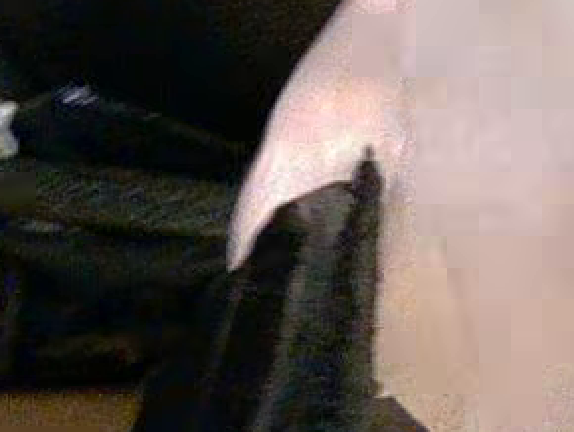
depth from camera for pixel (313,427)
About 6.9 cm.
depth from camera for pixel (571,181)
About 9.7 cm.
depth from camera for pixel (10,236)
About 41.5 cm.
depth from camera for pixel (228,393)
About 6.8 cm.
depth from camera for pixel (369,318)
About 8.4 cm.
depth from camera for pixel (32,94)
About 38.8 cm.
